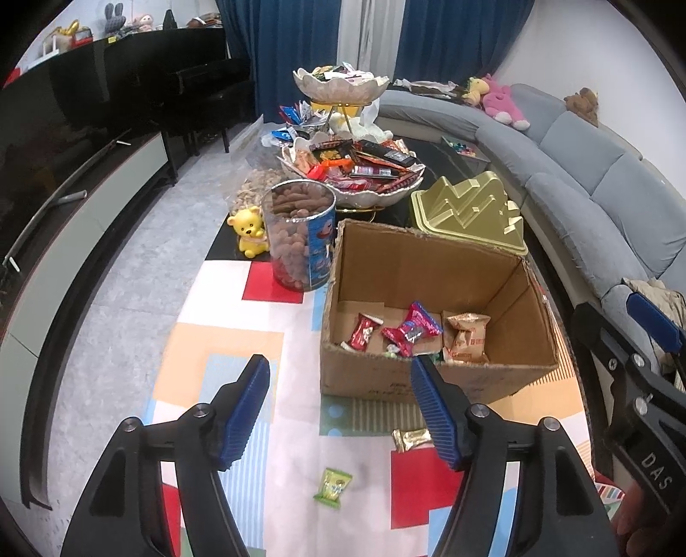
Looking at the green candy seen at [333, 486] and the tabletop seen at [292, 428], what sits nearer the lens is the green candy.
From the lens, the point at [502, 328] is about 30.4 cm away.
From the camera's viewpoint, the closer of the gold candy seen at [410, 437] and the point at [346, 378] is the point at [346, 378].
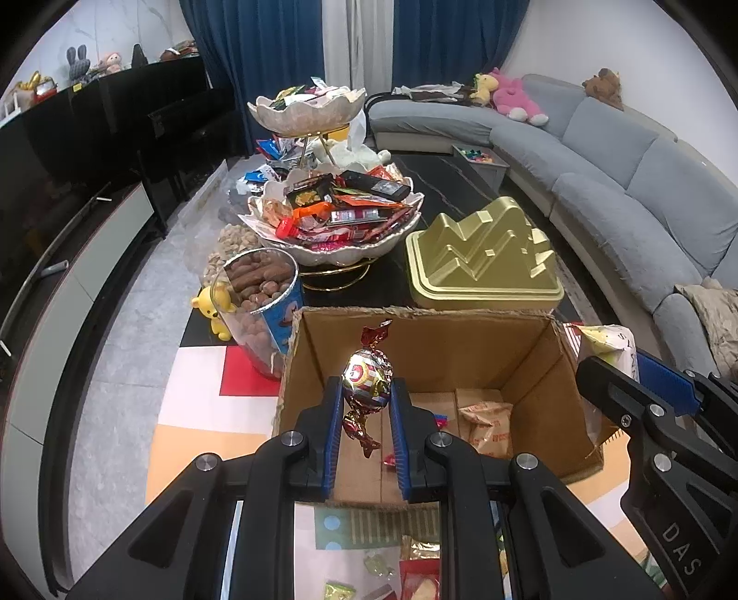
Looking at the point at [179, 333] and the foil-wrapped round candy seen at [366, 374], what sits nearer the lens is the foil-wrapped round candy seen at [366, 374].
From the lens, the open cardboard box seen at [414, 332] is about 23.4 cm away.
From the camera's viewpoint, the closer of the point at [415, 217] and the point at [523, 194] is the point at [415, 217].
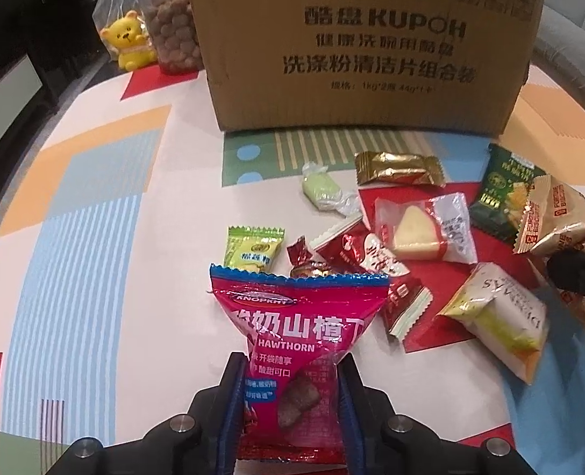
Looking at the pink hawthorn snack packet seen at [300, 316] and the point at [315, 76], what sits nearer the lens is the pink hawthorn snack packet seen at [300, 316].
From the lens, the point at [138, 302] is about 16.8 cm away.
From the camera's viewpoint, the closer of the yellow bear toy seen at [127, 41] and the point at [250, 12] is the point at [250, 12].
